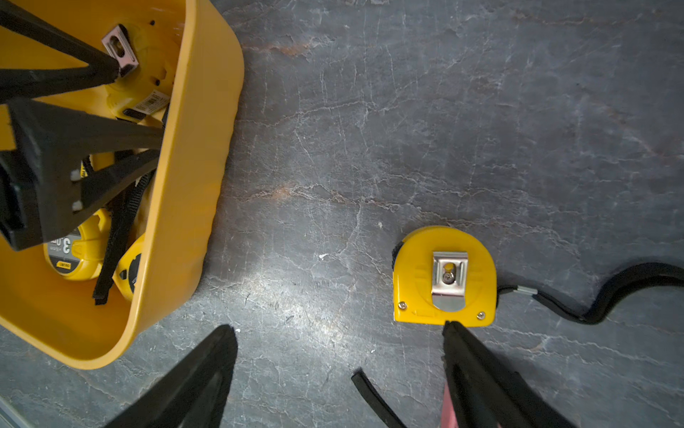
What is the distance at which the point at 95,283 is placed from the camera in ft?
0.66

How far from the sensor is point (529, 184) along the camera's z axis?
0.15 meters

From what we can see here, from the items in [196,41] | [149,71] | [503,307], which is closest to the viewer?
[196,41]

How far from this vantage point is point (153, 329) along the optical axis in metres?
0.22

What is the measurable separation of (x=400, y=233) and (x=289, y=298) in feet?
0.32

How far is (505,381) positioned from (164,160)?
167mm

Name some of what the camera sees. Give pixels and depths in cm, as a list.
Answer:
- loose tape measure (444, 274): 13.9 cm

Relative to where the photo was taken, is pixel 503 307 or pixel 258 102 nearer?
pixel 503 307

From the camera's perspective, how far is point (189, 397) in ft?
0.21

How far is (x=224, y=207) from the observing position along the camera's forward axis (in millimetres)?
198

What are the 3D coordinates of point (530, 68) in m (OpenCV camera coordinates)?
(0.120, -0.080, 0.148)

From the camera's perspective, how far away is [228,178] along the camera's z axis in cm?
19.6

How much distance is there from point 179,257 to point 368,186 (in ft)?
0.45

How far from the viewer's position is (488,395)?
0.206ft

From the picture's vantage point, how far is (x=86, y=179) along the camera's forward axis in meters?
0.14

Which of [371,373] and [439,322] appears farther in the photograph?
[371,373]

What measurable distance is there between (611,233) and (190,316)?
1.006 feet

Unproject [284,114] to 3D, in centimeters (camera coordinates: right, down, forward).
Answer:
(-4.0, -6.7, 18.4)
